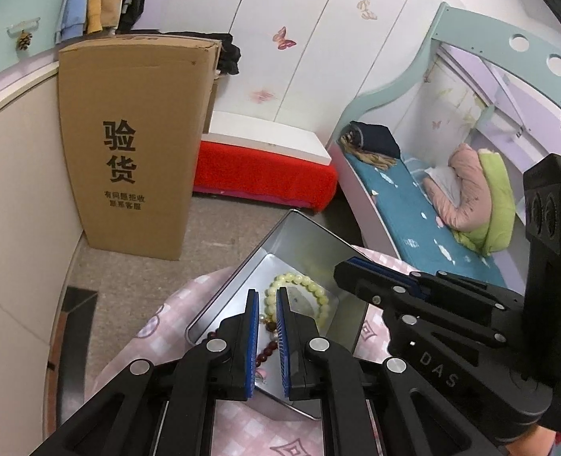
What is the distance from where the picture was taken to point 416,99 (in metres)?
1.287

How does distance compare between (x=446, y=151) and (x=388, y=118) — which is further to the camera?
(x=446, y=151)

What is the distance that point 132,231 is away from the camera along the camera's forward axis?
2.699 feet

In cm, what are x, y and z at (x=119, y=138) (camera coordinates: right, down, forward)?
(-44.6, -26.0, 55.1)

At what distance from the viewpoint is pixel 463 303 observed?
11.5 cm

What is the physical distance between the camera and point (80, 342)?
0.588 m

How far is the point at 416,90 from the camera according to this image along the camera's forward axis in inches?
48.86

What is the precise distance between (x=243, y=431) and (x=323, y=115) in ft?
4.907

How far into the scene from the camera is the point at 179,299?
190 mm

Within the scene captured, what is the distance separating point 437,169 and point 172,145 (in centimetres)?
150.4

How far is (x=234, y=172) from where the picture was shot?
1.138 m

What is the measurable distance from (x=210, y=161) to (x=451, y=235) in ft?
4.470

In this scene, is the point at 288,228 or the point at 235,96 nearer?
the point at 288,228

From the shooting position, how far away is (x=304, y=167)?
119.0cm

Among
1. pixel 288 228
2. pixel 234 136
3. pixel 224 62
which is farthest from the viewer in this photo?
pixel 234 136

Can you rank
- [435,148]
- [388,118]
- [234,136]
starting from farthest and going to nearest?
[435,148], [388,118], [234,136]

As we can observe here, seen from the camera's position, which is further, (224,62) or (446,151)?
(446,151)

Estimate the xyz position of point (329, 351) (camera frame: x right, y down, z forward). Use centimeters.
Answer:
(1.7, 4.2, 7.6)

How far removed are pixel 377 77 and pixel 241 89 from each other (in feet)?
2.600

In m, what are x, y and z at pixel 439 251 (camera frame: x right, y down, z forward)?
(0.769, 0.100, 1.000)

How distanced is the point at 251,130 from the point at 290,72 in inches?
15.77

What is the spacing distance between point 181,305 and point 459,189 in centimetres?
159.0

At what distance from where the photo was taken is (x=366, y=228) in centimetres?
109.0
